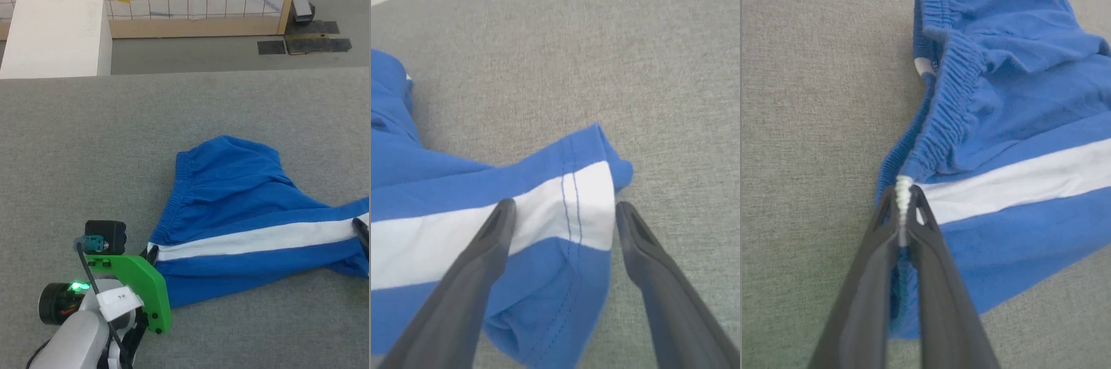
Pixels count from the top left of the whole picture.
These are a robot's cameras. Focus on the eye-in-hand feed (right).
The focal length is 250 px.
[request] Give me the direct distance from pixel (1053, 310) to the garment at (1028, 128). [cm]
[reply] approx. 11.2 cm
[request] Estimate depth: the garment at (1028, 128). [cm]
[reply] approx. 16.2 cm
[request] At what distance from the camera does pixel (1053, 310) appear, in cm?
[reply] approx. 16.3 cm
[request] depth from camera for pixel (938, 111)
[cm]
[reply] approx. 11.9 cm
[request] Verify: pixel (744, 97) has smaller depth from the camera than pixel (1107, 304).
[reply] yes
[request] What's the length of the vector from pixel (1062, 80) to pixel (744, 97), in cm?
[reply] approx. 19.3 cm
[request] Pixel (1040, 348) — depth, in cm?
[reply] approx. 15.3 cm
